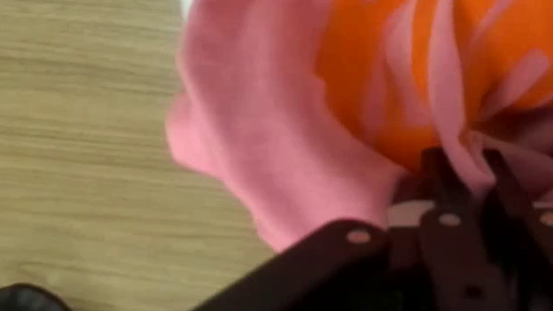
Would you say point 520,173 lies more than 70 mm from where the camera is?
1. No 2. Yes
2. Yes
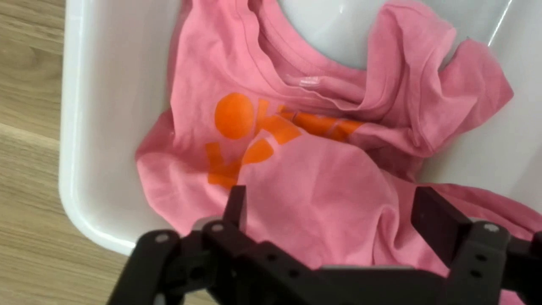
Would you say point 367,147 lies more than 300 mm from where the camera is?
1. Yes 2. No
2. No
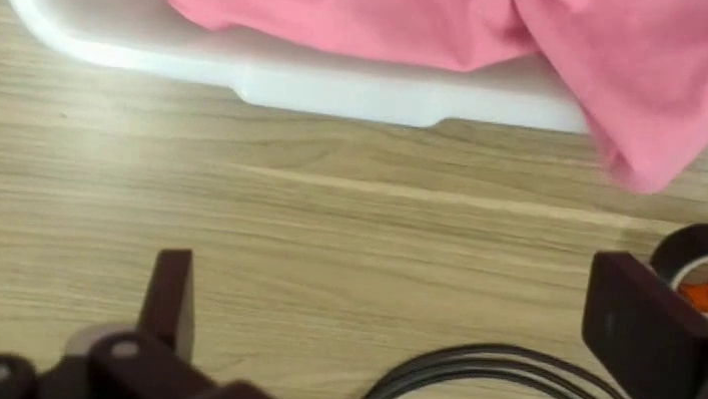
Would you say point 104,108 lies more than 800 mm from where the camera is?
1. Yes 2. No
2. No
